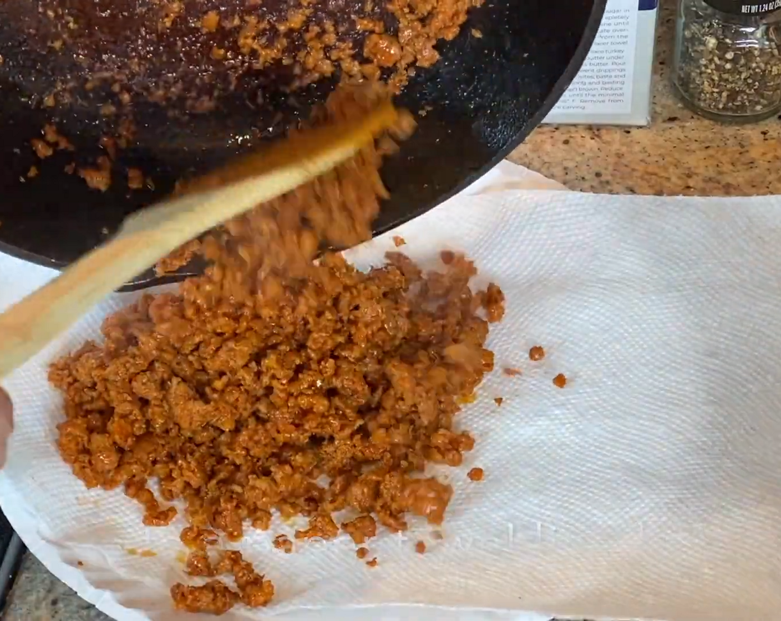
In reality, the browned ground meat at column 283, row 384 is 18.5 centimeters wide.
